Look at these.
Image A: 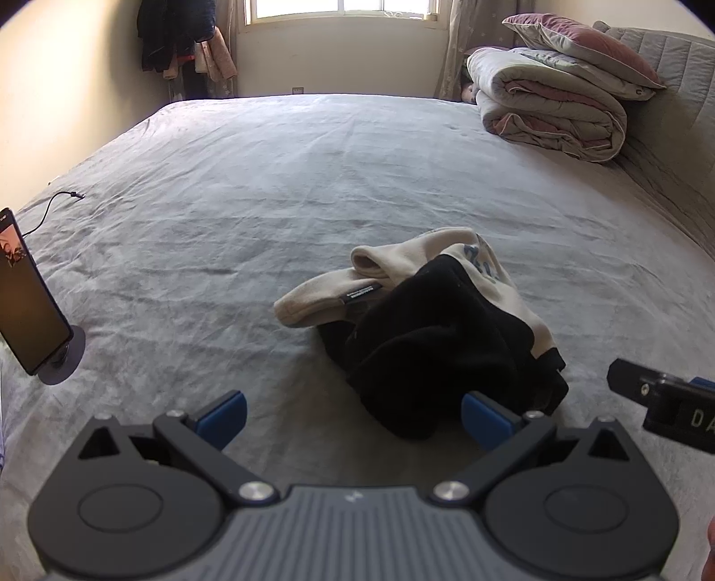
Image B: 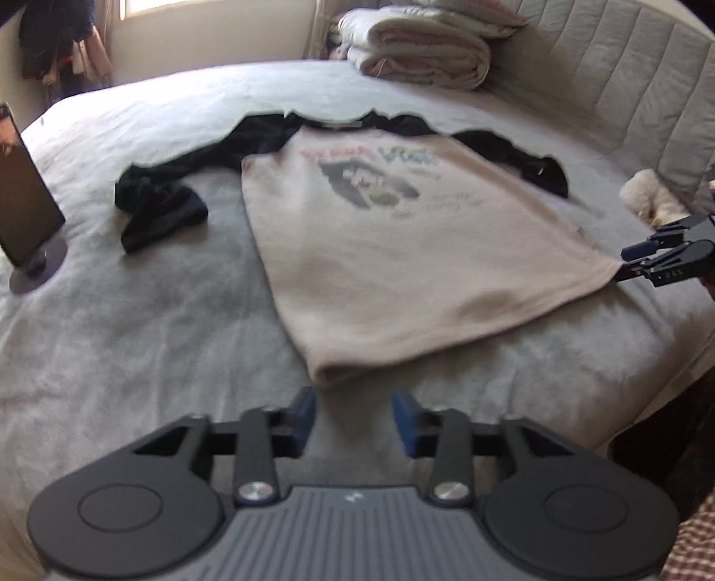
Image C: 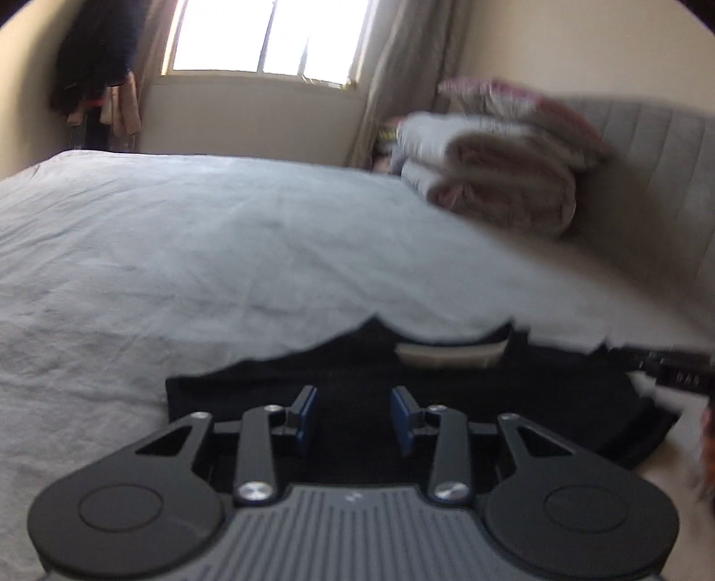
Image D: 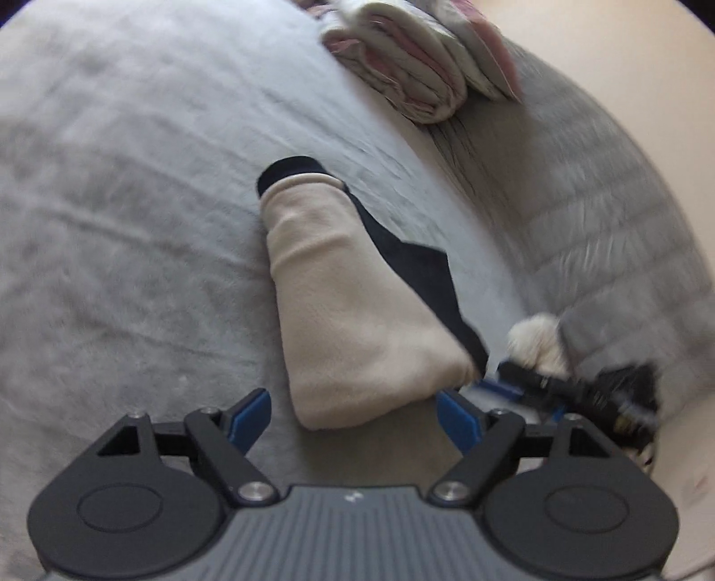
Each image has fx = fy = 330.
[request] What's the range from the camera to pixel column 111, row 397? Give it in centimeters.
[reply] 10.0
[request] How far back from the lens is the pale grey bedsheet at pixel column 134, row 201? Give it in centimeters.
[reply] 14.1
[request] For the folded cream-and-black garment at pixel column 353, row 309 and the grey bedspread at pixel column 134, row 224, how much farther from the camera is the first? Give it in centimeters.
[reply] 4.7
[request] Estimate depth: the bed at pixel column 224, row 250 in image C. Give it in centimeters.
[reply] 35.3
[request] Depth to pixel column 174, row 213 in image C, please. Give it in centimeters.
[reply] 44.7
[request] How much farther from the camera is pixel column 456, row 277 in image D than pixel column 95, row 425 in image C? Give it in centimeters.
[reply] 37.3
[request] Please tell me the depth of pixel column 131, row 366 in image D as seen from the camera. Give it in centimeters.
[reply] 11.2
